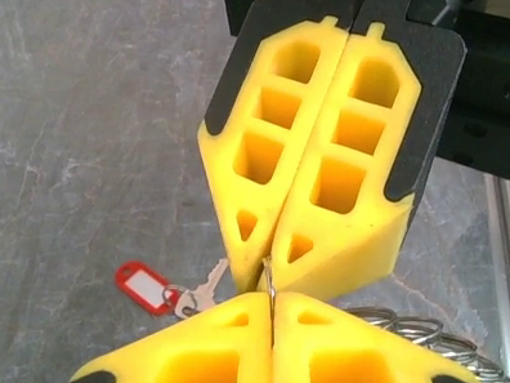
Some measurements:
Not the length, the width: how wide is the red-tagged key?
2.2 cm
